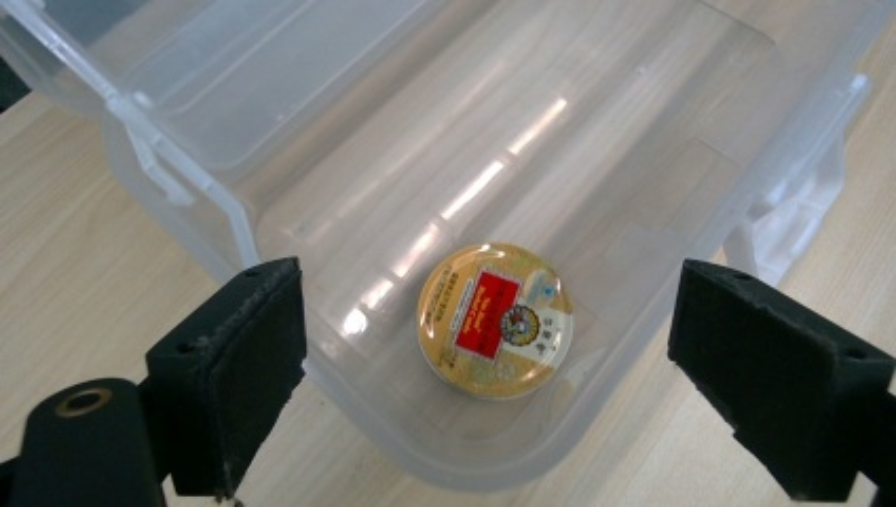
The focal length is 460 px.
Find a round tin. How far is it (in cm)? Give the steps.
Position in the image: (495, 305)
Edge pixels: (495, 243), (495, 398)
Size in the image = 398 - 243 = 155 px
True size: about 6.9 cm
Depth = focal length * true size / size in the image = 460 * 6.9 / 155 = 20.5 cm
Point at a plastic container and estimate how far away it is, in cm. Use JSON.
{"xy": [356, 134], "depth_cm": 27.1}
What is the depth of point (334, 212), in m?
0.254
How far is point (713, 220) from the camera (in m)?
0.244
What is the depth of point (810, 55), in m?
0.279
